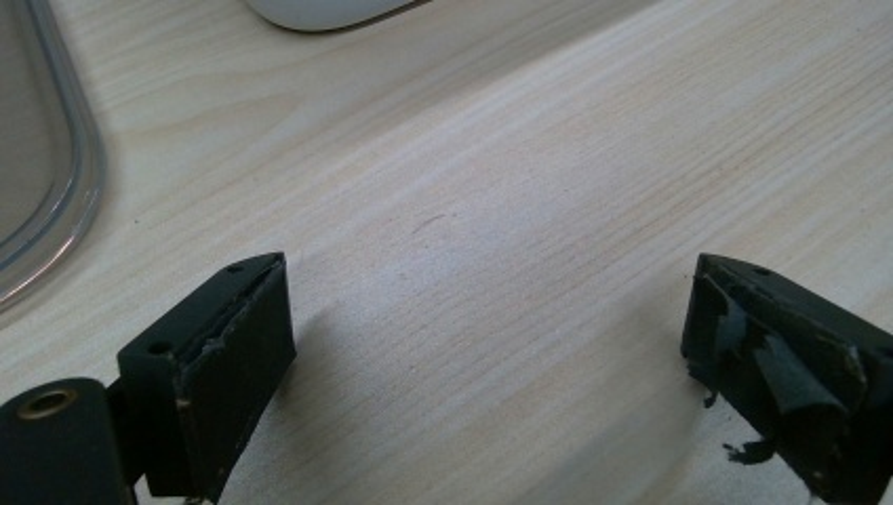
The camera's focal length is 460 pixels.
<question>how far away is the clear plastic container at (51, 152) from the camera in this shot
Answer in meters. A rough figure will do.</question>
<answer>0.12</answer>
